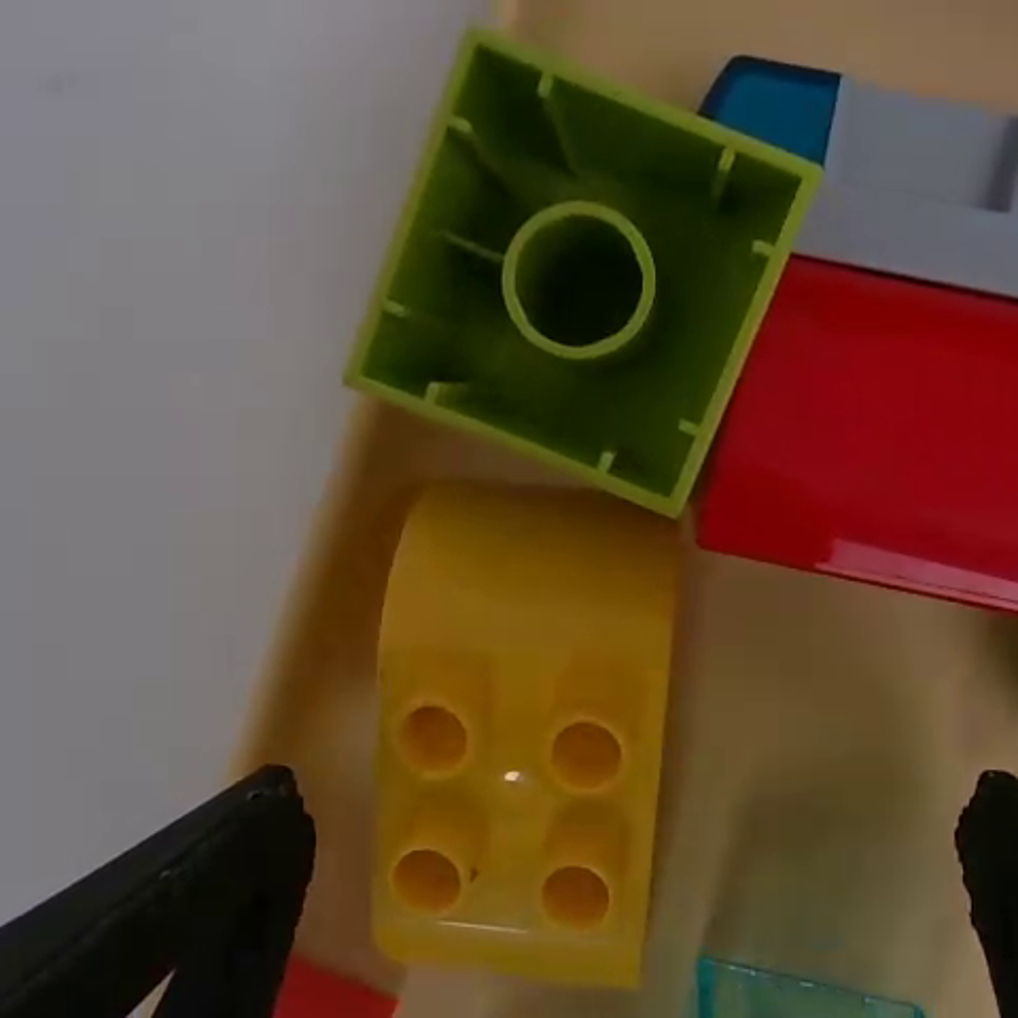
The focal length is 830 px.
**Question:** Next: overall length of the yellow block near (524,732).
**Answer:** My estimate is 57 mm.

